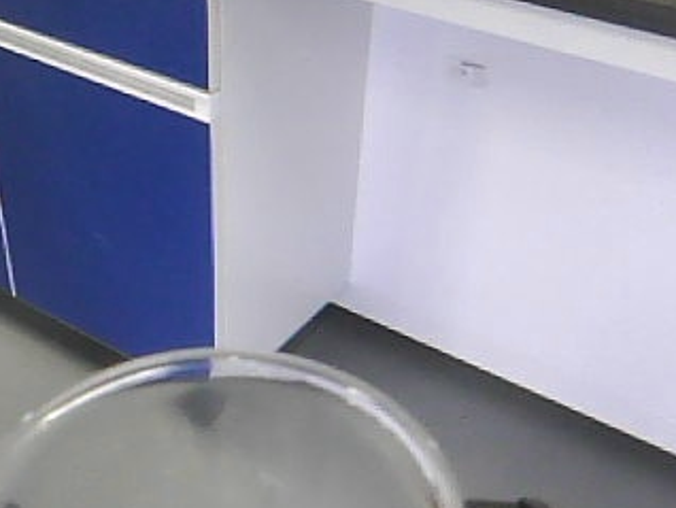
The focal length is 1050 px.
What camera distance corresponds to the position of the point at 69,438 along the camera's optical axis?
11.9cm

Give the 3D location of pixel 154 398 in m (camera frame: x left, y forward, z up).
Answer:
(0.023, 0.129, -0.018)

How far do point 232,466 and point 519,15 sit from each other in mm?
796

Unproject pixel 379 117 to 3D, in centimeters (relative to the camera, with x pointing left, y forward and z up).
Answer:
(-5.5, 146.1, 18.6)

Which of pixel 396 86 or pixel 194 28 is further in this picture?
pixel 396 86

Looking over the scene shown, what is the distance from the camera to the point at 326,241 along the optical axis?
1513 mm

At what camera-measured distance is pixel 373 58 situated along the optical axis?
1.421 m

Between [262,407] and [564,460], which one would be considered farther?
[564,460]

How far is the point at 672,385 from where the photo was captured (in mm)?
1408

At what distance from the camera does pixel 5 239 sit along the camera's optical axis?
4.910ft

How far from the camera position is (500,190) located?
1.410 metres

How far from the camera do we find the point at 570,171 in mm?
1341

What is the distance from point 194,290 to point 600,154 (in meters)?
0.516

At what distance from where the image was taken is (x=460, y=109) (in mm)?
1383

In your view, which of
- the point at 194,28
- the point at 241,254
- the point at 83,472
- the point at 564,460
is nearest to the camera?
the point at 83,472

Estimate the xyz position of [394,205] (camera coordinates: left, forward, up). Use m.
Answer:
(-0.079, 1.519, 0.070)

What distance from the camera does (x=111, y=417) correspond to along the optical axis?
0.413ft

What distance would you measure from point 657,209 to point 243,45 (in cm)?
53.0

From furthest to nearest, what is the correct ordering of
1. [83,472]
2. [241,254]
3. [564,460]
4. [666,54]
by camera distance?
[564,460], [241,254], [666,54], [83,472]

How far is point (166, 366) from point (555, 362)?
4.622 feet

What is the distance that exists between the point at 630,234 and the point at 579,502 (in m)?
0.359

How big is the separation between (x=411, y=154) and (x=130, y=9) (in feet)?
1.561

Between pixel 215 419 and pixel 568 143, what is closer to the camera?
pixel 215 419
